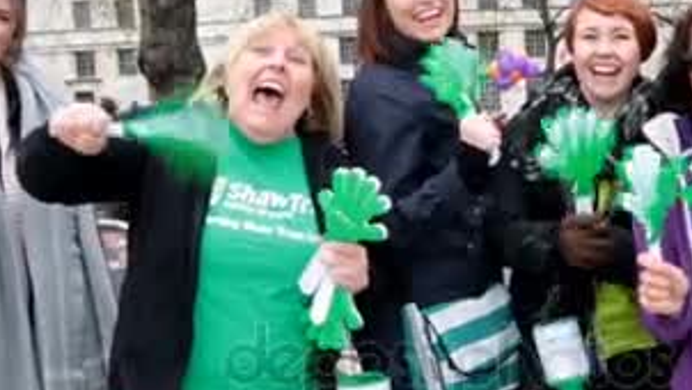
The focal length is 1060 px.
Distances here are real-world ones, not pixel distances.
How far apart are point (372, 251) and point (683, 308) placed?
0.69 metres

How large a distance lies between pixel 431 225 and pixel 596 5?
64 cm

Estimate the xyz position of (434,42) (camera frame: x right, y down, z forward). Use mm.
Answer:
(211, -363, 2533)

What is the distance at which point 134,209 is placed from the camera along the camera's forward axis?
2318 mm

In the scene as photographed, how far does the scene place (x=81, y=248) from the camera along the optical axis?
8.48ft

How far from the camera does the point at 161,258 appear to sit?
7.27 ft

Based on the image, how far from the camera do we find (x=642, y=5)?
2.45 m

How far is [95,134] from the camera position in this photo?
215 cm

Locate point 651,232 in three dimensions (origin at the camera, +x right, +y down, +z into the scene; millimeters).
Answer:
(632, 78, 2151)

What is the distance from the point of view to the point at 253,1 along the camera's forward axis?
1802 inches

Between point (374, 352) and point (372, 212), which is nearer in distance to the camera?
point (372, 212)

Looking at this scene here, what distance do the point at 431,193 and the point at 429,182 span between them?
40 mm

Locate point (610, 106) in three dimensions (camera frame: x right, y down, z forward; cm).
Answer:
(62, -21, 245)

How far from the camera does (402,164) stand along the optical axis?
2.40 meters

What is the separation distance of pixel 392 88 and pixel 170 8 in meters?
8.43

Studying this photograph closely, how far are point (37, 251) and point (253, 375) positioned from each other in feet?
1.94

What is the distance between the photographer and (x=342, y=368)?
235 cm

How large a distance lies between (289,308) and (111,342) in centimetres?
55

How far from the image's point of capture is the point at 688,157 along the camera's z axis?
2242mm
